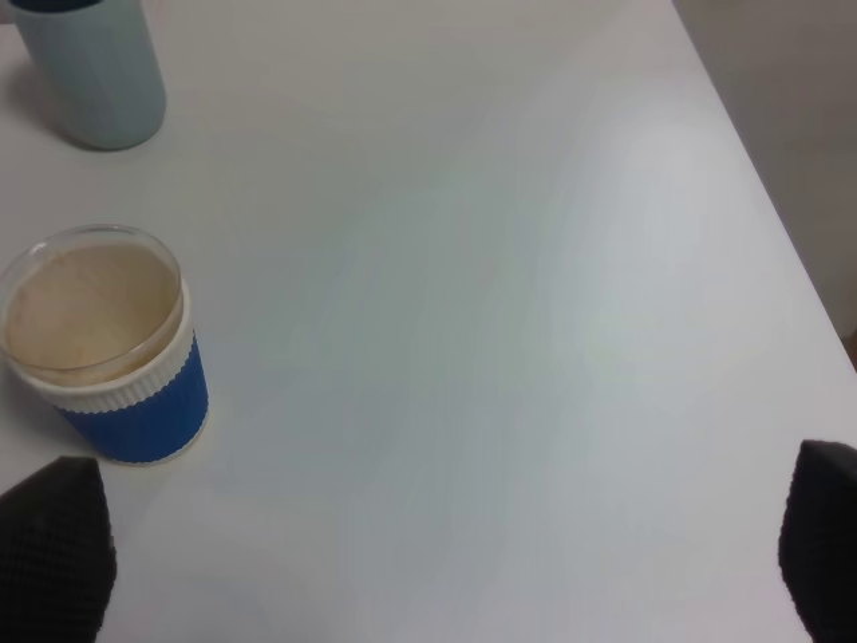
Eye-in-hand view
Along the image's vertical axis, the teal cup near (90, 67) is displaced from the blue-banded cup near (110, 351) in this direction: up.
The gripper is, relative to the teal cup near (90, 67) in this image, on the right.
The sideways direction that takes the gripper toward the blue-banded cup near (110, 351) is left.
